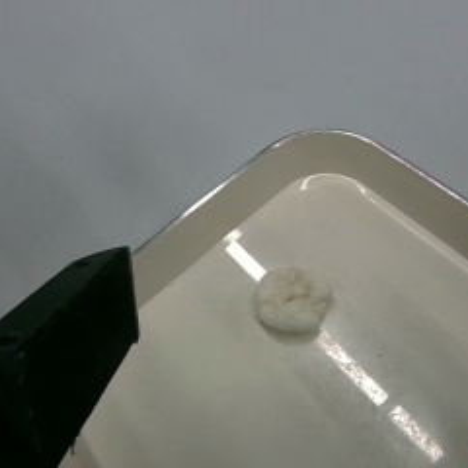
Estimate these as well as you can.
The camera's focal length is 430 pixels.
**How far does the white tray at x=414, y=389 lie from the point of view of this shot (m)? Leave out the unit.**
0.126

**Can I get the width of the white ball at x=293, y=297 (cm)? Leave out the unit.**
2.3

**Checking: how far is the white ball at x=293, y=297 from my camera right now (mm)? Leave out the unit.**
135

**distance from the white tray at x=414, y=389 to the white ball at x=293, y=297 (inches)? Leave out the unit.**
1.8

